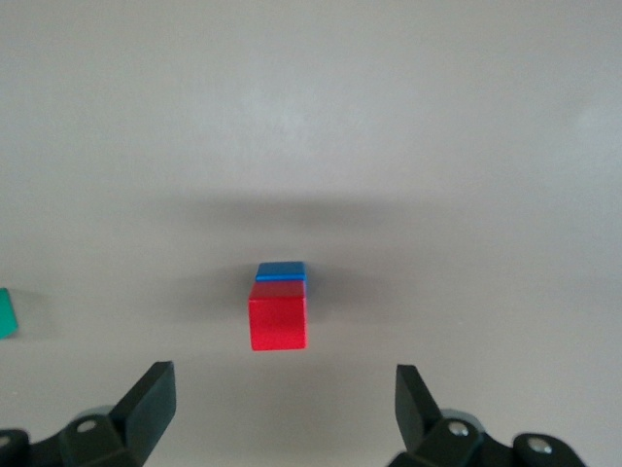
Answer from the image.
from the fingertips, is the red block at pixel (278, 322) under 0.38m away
Yes.
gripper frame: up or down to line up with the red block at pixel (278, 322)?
Down.
